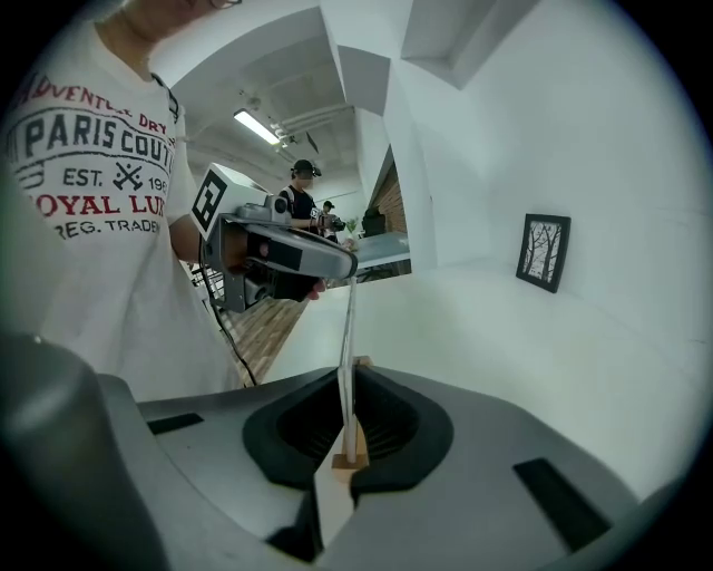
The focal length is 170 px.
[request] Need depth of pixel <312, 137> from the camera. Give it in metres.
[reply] ~2.77 m
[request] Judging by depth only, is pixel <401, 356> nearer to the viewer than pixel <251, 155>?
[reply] yes
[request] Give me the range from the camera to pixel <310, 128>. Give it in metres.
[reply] ~2.15 m
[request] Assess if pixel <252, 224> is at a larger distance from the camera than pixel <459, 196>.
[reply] no
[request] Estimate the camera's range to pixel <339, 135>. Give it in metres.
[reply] ~2.91 m
